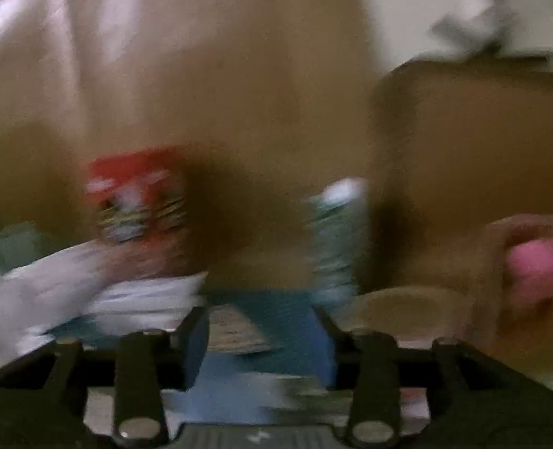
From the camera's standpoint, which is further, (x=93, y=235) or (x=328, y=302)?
(x=93, y=235)

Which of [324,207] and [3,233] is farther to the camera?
[3,233]

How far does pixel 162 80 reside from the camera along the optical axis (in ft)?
1.553

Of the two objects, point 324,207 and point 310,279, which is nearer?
point 324,207

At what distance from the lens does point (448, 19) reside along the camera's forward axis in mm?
384

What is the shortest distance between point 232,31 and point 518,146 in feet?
1.170

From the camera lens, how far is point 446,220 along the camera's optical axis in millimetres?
424

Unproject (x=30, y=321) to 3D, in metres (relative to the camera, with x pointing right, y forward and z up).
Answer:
(-0.232, 0.314, -0.093)

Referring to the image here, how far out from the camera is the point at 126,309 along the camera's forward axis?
0.369m

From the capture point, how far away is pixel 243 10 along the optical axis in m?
0.422

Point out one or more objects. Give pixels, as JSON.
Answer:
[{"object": "blue soft pack", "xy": [261, 368]}]

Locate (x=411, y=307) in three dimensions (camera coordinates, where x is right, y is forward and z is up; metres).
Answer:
(0.100, 0.276, -0.061)

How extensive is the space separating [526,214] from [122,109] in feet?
1.738

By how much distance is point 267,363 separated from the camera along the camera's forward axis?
31.9 cm

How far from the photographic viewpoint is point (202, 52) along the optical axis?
17.70 inches

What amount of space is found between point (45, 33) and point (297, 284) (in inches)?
21.20

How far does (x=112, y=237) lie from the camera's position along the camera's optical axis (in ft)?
1.408

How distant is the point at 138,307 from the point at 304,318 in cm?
16.8
